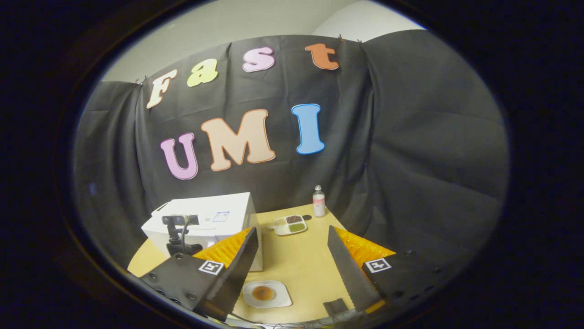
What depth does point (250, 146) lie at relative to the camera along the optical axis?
723mm

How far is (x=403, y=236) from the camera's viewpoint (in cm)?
59.4

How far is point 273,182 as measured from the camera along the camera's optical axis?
79.7 cm

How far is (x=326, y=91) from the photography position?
69.8cm

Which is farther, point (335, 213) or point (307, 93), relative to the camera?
point (335, 213)

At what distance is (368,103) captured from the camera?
707 millimetres

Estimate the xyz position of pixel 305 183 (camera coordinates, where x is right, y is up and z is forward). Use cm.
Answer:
(7.1, -9.4, 83.2)

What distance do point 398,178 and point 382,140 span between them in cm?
26.3

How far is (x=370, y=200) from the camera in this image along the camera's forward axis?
0.862 meters

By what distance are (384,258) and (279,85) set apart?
82.9 centimetres

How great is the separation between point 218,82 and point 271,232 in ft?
3.089

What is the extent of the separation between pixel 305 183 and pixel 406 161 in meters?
0.582

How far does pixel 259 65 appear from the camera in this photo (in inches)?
24.30

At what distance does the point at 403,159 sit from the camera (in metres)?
0.594

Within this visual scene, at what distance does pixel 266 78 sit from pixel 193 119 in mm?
471

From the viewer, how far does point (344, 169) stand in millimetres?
831

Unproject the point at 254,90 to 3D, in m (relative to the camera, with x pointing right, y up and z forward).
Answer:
(-0.198, 0.464, 0.649)

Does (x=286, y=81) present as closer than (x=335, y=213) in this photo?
Yes

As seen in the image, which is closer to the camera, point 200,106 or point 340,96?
point 200,106

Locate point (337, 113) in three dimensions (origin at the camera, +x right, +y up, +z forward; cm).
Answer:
(25.0, 34.7, 74.0)

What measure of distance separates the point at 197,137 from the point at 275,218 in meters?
0.661
